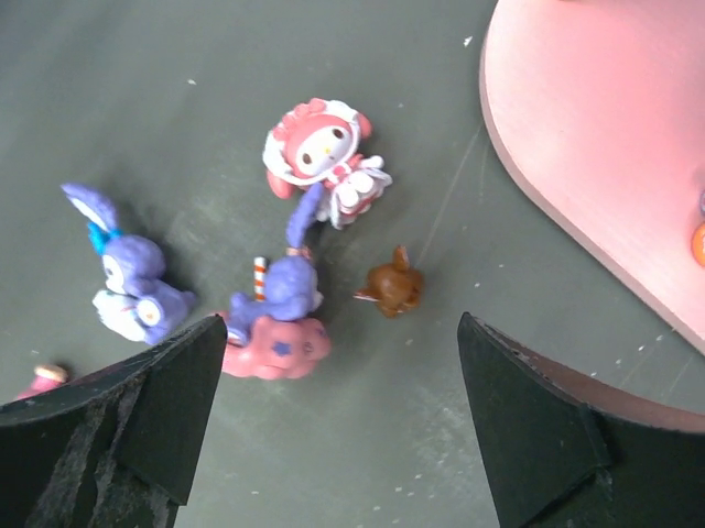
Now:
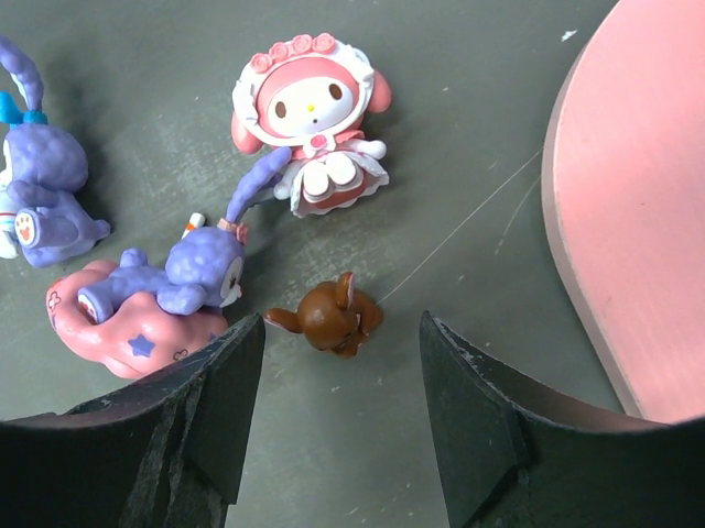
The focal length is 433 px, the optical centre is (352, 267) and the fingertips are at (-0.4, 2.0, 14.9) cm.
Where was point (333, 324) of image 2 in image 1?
[401, 284]
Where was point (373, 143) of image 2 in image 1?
[373, 158]
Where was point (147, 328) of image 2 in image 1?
[278, 336]
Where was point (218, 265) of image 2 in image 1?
[306, 277]
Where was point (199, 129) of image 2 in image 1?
[234, 197]
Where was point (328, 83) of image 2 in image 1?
[331, 129]
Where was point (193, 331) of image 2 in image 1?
[306, 328]
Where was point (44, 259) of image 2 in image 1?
[165, 331]
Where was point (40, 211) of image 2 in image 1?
[150, 297]
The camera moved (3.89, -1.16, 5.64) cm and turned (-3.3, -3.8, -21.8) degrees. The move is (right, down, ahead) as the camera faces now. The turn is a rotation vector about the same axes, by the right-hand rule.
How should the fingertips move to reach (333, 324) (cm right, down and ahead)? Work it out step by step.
In image 1: (401, 284)
Lens distortion: small
Without the rotation = (401, 284) rotated by (3.3, 3.8, 21.8) degrees = (424, 282)
Parallax in x = 424 − 333 = 91 px
Pixels from centre = 424 − 352 = 72 px
Depth = (focal length × move right − pixels from centre × move ahead) / parallax = (433 × 3.89 − 72 × 5.64) / 91 = (1684.37 − 406.08) / 91 = 1278.29 / 91 = 14.0 cm
Right of the camera = (x − centre x) × depth / focal length = (333 − 352) × 14.0 / 433 = -0.6 cm
Down from the camera = (y − centre y) × depth / focal length = (324 − 267) × 14.0 / 433 = 1.8 cm
Offset = (right, down, depth) − fingertips = (-0.6, 1.8, 14.0) − (-0.4, 2.0, 14.9) = (-0.2, -0.2, -0.9) cm
If I closed now, would that point be between the fingertips? yes
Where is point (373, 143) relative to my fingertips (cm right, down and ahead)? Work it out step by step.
In image 1: (373, 158)
Lens distortion: small
Without the rotation = (373, 158) rotated by (3.3, 3.8, 21.8) degrees = (447, 152)
Parallax in x = 447 − 373 = 74 px
Pixels from centre = 447 − 352 = 95 px
Depth = (focal length × move right − pixels from centre × move ahead) / parallax = (433 × 3.89 − 95 × 5.64) / 74 = (1684.37 − 535.8) / 74 = 1148.57 / 74 = 15.5 cm
Right of the camera = (x − centre x) × depth / focal length = (373 − 352) × 15.5 / 433 = 0.8 cm
Down from the camera = (y − centre y) × depth / focal length = (143 − 267) × 15.5 / 433 = -4.4 cm
Offset = (right, down, depth) − fingertips = (0.8, -4.4, 15.5) − (-0.4, 2.0, 14.9) = (1.2, -6.4, 0.6) cm
If I closed now, would that point be between the fingertips? no
